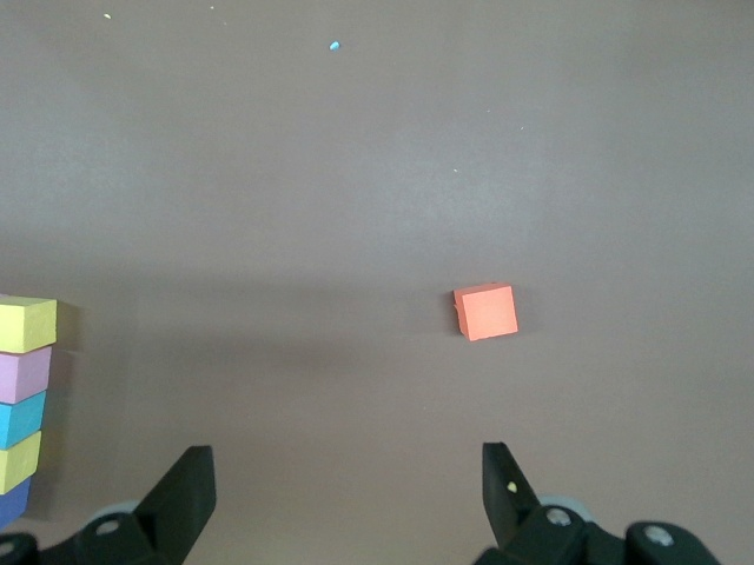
Work out how far the gripper fingertips are from the loose orange cube at 487,312.
A. 0.422 meters
B. 0.215 meters
Answer:
A
